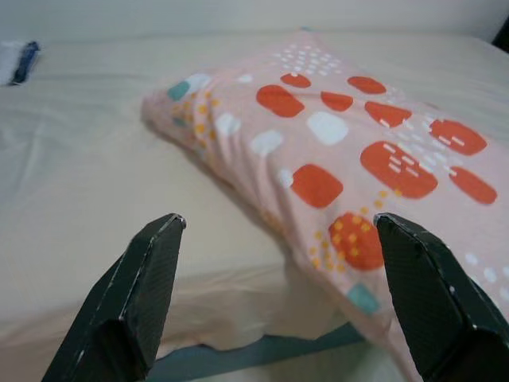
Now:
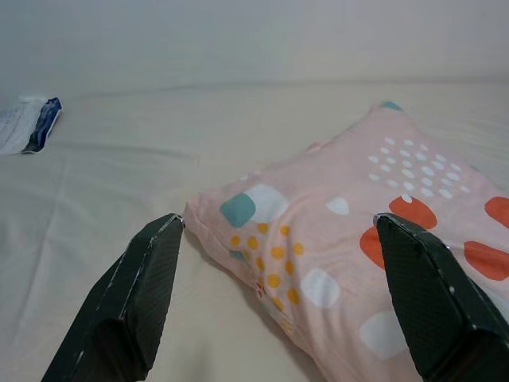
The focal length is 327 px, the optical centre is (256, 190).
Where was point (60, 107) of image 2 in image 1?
[38, 49]
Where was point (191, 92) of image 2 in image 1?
[154, 39]
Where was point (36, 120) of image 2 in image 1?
[19, 60]
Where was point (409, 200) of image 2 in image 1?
[296, 75]
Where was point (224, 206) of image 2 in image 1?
[170, 91]
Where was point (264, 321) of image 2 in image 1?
[199, 168]
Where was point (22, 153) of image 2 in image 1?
[8, 85]
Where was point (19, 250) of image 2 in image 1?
[14, 144]
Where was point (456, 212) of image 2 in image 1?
[327, 81]
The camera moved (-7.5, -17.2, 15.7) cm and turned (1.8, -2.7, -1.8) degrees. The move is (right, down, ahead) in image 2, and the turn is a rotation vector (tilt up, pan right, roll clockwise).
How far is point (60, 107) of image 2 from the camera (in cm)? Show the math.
Match in image 1: (38, 49)
Lens distortion: small
Without the rotation = (38, 49) rotated by (-1.8, 2.7, 1.8) degrees = (66, 59)
Parallax in y = 59 - 107 = -48 px
Pixels from centre = 59 - 190 = -131 px
Depth = (focal length * move down - pixels from centre * move ahead) / parallax = (327 * (-17.2) - (-131) * 15.7) / (-48) = (-5624.4 - (-2056.7)) / (-48) = -3567.7 / (-48) = 74.3 cm
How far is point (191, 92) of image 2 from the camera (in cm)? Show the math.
Match in image 1: (154, 39)
Lens distortion: small
Without the rotation = (154, 39) rotated by (-1.8, 2.7, 1.8) degrees = (176, 50)
Parallax in y = 50 - 92 = -42 px
Pixels from centre = 50 - 190 = -140 px
Depth = (focal length * move down - pixels from centre * move ahead) / parallax = (327 * (-17.2) - (-140) * 15.7) / (-42) = (-5624.4 - (-2198)) / (-42) = -3426.4 / (-42) = 81.6 cm
